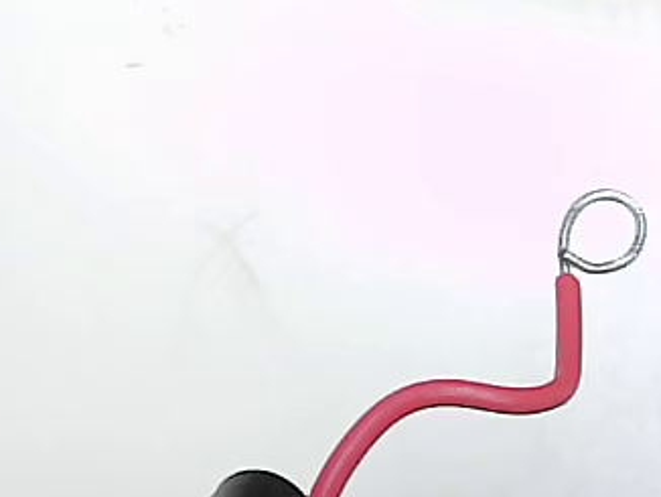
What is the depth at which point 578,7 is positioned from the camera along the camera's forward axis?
0.269m

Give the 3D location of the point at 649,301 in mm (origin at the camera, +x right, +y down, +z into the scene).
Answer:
(56, 9, 243)

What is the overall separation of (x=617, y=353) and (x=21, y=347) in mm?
107

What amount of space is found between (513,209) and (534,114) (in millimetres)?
20

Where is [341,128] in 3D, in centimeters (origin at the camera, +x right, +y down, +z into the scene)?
(0.2, -2.2, 26.2)

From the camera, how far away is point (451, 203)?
254 millimetres

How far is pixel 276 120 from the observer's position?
26.4cm

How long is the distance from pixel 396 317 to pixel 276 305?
0.021 meters

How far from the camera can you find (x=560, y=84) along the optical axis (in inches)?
10.32

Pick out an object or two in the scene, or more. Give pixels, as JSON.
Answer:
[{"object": "red wire", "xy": [453, 400]}]

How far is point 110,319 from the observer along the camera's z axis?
250 millimetres

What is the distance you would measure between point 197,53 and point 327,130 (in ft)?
0.104

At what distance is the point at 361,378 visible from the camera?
24.2 centimetres

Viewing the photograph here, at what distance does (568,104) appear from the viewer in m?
0.260

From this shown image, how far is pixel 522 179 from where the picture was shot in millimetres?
255
